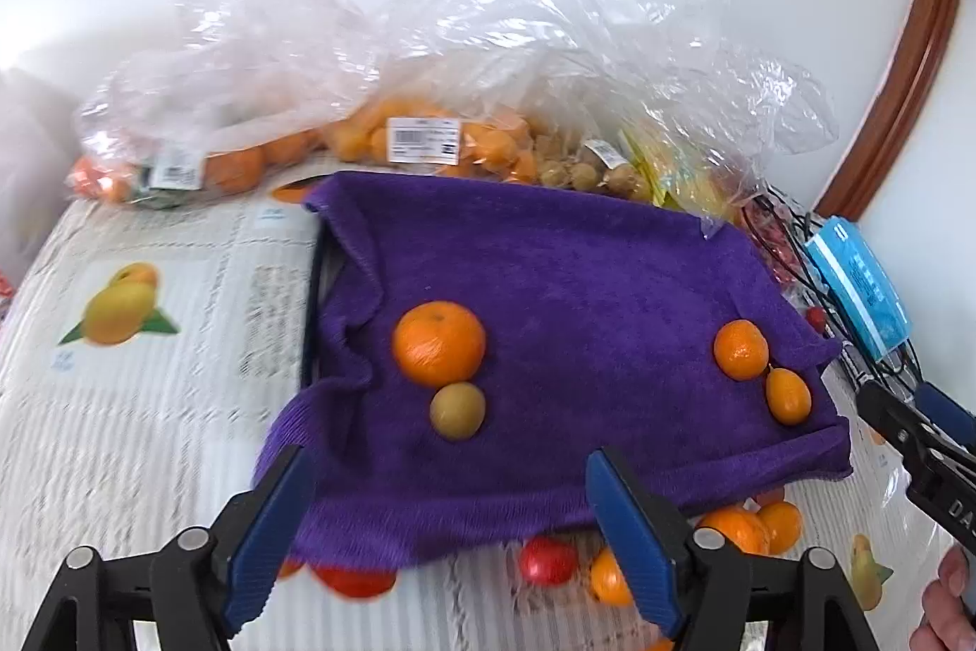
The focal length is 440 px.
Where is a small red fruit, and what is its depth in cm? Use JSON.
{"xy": [548, 560], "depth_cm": 15.3}
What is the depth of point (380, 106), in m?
0.292
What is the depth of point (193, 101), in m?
0.196
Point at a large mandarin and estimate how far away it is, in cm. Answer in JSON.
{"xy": [439, 343], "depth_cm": 19.0}
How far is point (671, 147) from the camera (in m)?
0.273
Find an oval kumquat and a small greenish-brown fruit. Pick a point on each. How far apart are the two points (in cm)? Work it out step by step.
Oval kumquat: pixel (788, 396), depth ≈ 22.1 cm
Small greenish-brown fruit: pixel (456, 410), depth ≈ 18.3 cm
Offset across the image ≈ 22.0 cm
Depth offset = 22.1 − 18.3 = 3.8 cm
Straight-line distance = √(offset across the image² + depth offset²) = √(22.0² + 3.8²) = 22.3 cm
